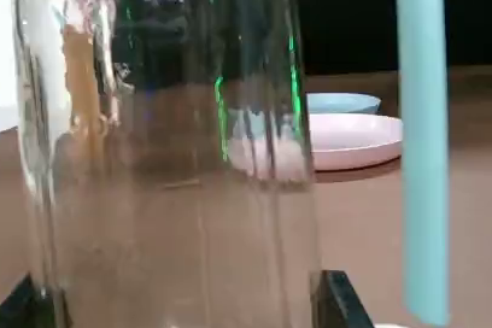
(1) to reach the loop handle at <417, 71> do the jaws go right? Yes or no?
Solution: Yes.
